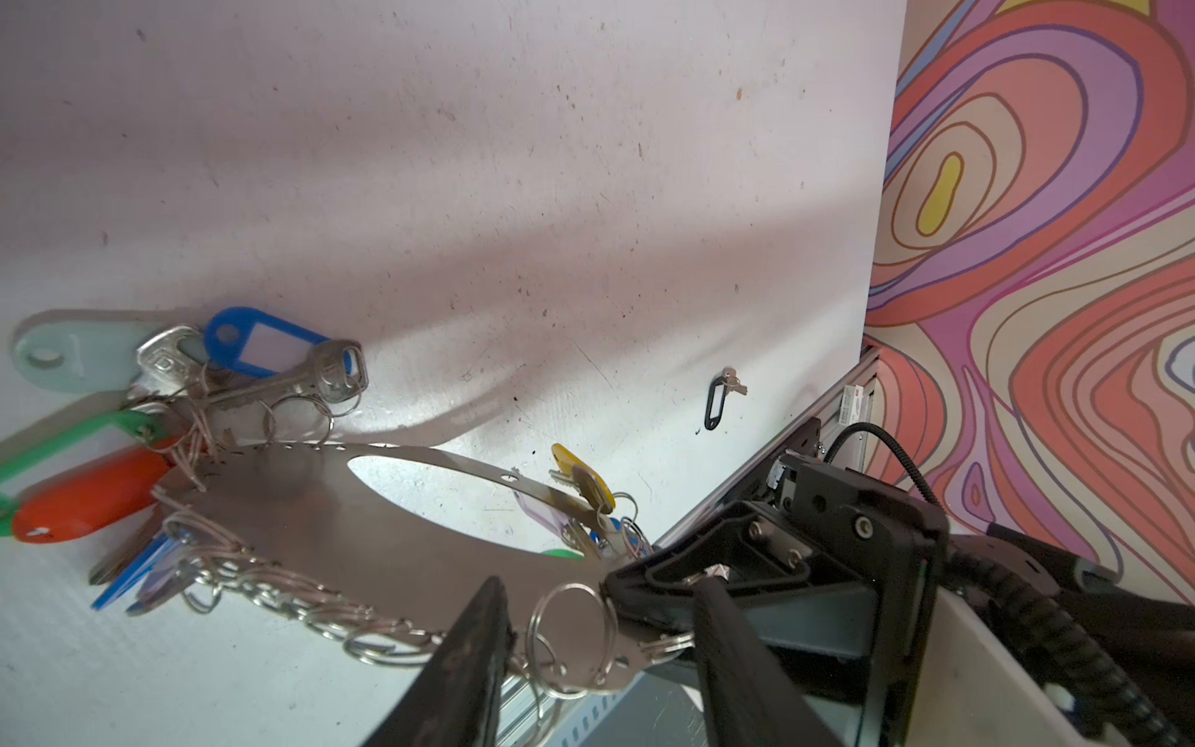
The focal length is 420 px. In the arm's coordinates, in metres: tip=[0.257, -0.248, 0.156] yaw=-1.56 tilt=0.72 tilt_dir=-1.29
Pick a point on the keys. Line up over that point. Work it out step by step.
Keys: pixel (718, 401)
Where the gripper would land: (400, 409)
Offset right in the image ≈ 0.265 m
Offset up in the image ≈ -0.062 m
Image right, in the arm's axes = (cos(yaw), sin(yaw)) = (cos(-1.56), sin(-1.56)) = (0.011, -1.000)
Image up, in the arm's axes = (-sin(yaw), cos(yaw)) = (1.000, 0.011)
Move = offset right * image right + offset up * image up = 0.265 * (0.011, -1.000) + (-0.062) * (1.000, 0.011) = (-0.059, -0.266) m
New position = tip + move = (0.257, -0.248) + (-0.059, -0.266) = (0.198, -0.514) m
Length of the move = sqrt((-0.059)^2 + (-0.266)^2) = 0.272 m
Already lined up (within 0.02 m)? 0.272 >= 0.02, so no
